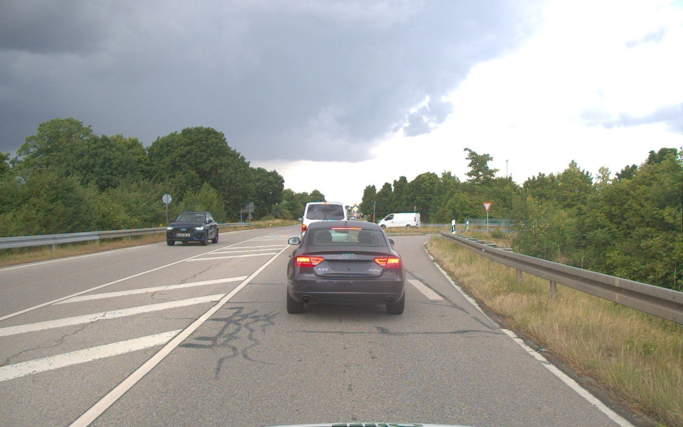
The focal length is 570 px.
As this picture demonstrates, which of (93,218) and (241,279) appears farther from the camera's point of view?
(93,218)

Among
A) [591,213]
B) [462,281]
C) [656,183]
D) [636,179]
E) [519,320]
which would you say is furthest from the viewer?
[591,213]

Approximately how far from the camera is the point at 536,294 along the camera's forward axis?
32.9 ft

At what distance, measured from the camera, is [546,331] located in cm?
698

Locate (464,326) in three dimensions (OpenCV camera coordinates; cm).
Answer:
(163, 154, 799)

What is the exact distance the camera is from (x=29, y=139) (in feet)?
239

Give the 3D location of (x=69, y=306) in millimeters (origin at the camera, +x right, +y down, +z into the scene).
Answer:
(-4494, 1483, 9286)

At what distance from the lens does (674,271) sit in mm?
22167

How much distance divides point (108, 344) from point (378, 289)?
3511mm

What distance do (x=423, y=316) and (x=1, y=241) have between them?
13546 mm

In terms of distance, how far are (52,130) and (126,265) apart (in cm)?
6515

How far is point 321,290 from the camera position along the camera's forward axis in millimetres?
8071

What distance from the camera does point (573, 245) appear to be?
31.8 meters

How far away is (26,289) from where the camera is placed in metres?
11.2

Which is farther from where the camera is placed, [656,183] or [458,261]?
[656,183]

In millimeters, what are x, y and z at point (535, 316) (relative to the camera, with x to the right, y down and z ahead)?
(2532, 1360, 7736)

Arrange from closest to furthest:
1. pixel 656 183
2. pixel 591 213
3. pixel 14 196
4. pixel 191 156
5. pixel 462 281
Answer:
pixel 462 281, pixel 14 196, pixel 656 183, pixel 591 213, pixel 191 156

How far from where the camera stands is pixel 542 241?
3687 cm

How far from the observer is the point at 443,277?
14189 millimetres

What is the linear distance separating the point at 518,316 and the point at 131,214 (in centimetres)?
3003

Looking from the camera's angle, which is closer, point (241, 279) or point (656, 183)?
point (241, 279)

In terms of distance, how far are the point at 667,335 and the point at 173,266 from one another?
13326 mm

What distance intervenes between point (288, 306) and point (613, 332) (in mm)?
5078
